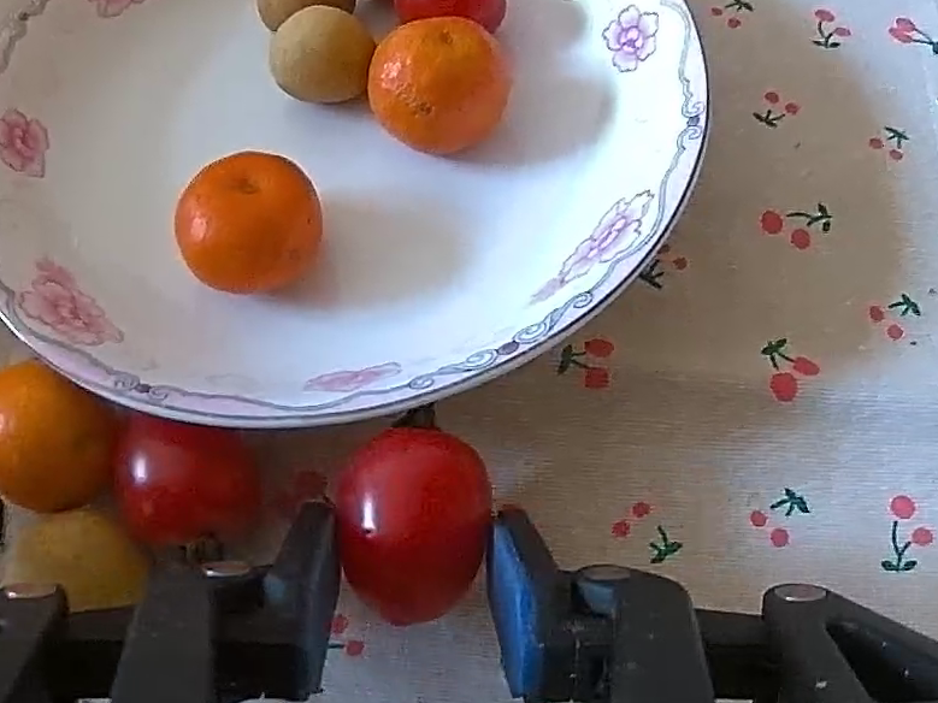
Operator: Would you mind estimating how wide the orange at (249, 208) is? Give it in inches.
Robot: 1.3
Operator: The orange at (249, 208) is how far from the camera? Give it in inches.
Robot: 7.5
